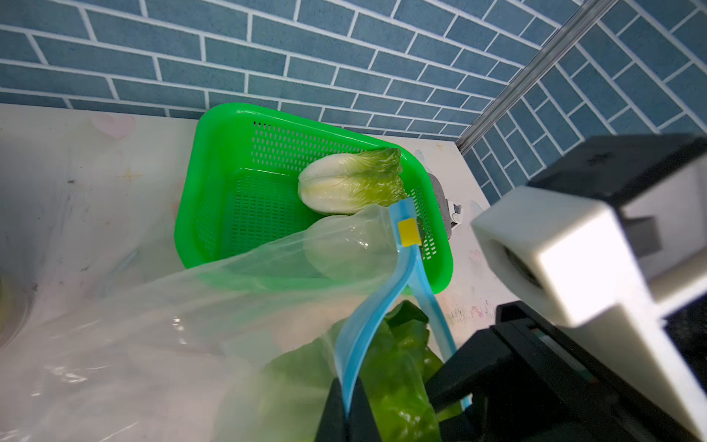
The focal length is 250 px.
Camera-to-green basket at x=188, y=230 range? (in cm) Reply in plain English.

I'd say 25.7 centimeters.

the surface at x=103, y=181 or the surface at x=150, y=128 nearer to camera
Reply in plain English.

Closer: the surface at x=103, y=181

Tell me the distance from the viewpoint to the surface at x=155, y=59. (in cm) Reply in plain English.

The camera is 36.0 centimeters from the surface at x=155, y=59.

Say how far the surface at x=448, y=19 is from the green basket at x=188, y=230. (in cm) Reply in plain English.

roughly 52.0 centimeters

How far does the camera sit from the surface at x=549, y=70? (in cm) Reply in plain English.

Somewhere near 62.1 centimeters.

